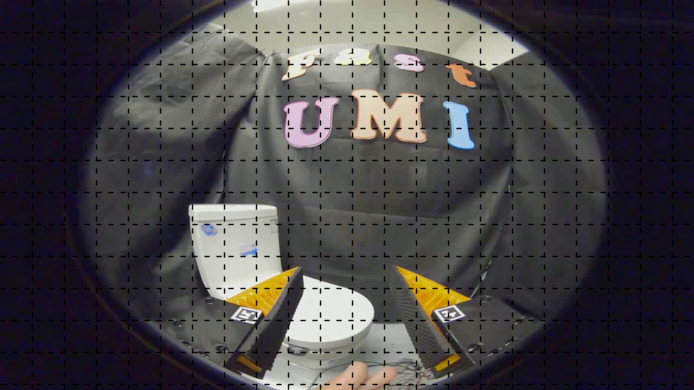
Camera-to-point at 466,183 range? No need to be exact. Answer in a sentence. Measured from the camera, the point at 466,183 is 29 inches away.
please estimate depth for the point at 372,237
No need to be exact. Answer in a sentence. Along the camera's viewing axis, the point at 372,237 is 32 inches out.
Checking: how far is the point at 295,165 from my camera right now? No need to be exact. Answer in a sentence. The camera sees the point at 295,165 at a depth of 33 inches.
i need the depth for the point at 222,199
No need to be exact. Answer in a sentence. The z-distance from the camera to the point at 222,199 is 30 inches.
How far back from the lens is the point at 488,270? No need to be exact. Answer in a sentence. The camera's distance to the point at 488,270 comes out to 29 inches.
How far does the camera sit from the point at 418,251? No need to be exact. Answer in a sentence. From where the picture was taken, the point at 418,251 is about 31 inches away.
